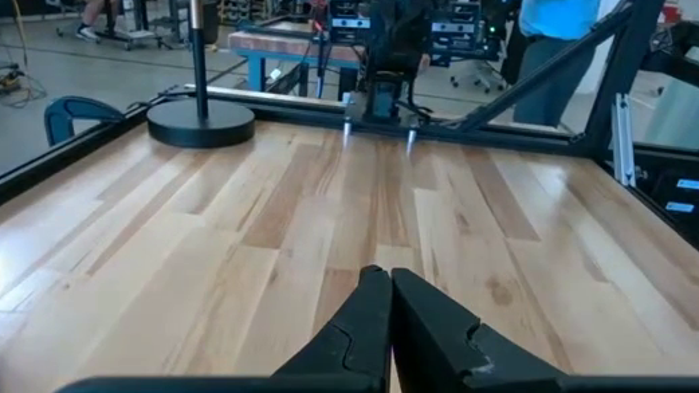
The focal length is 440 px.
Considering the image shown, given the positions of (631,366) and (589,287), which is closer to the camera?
(631,366)

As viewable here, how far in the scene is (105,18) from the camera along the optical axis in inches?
206.42

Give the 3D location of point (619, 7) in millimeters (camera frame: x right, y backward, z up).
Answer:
(402, -646, 282)

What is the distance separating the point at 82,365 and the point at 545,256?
1.319 feet

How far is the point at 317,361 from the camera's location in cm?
6.1

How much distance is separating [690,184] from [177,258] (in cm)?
81.1

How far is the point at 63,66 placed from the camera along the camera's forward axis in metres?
4.227

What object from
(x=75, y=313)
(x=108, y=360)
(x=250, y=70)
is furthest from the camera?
(x=250, y=70)

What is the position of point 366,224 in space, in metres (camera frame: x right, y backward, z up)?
(0.019, -0.460, -0.030)

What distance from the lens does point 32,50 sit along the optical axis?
471.1cm

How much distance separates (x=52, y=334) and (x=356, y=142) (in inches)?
19.23

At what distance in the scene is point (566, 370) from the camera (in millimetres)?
295

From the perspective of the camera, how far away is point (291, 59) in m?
1.762

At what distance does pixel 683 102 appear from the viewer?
9.013 ft

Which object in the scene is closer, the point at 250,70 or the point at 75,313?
the point at 75,313

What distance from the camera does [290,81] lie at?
2292 mm

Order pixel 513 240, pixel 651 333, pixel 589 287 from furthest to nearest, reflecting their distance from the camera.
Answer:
pixel 513 240 > pixel 589 287 > pixel 651 333

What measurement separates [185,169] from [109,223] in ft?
0.461

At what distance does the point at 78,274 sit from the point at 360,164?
0.367 m

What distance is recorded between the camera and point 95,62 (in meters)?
4.525

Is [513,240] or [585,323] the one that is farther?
[513,240]

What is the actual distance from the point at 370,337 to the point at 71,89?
14.001 ft

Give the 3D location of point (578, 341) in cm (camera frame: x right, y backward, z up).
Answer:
(17.6, -32.4, -11.1)
